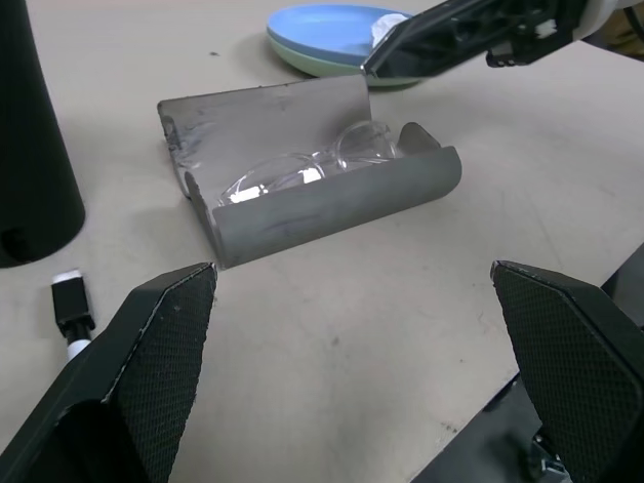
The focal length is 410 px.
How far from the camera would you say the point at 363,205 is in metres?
0.220

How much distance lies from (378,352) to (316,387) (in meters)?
0.032

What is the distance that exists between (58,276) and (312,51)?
0.267 m

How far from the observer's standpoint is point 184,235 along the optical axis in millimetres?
214

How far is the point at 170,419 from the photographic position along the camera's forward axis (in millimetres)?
74

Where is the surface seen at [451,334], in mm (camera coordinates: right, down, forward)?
(59, 43, 184)

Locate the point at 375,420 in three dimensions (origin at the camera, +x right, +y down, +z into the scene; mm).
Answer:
(20, 68, 152)

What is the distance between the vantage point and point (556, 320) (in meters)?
0.076

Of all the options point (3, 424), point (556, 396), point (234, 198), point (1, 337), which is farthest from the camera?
point (234, 198)

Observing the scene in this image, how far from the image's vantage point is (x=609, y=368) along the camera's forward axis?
0.062 metres

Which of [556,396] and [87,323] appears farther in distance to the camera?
[87,323]

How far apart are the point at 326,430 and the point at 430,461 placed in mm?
38

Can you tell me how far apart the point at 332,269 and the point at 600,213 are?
19.0 centimetres

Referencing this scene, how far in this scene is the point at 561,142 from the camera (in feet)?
1.088

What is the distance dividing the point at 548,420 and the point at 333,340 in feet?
0.346

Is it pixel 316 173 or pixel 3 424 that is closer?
pixel 3 424

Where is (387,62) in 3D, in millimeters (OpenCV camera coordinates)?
(32, -89, 199)

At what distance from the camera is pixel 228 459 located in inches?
5.39

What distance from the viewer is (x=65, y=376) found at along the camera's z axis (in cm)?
6.1

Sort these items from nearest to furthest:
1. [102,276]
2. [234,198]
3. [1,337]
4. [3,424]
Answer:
[3,424]
[1,337]
[102,276]
[234,198]

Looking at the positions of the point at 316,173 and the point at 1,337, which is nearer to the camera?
the point at 1,337

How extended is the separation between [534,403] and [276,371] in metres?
0.103

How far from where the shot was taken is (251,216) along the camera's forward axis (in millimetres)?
190
